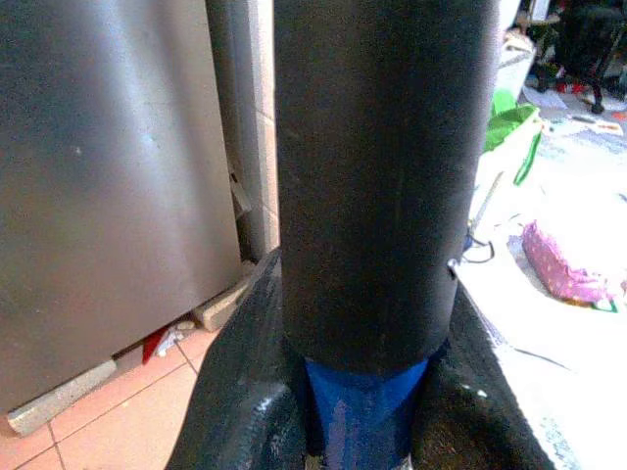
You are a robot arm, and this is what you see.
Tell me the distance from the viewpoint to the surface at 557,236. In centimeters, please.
approximately 107.9 cm
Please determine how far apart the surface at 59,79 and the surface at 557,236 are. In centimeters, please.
approximately 117.0 cm
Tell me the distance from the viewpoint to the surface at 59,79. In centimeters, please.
approximately 53.0 cm
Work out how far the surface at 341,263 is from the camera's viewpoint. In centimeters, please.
approximately 5.4 cm
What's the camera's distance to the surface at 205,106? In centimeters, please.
approximately 69.5 cm
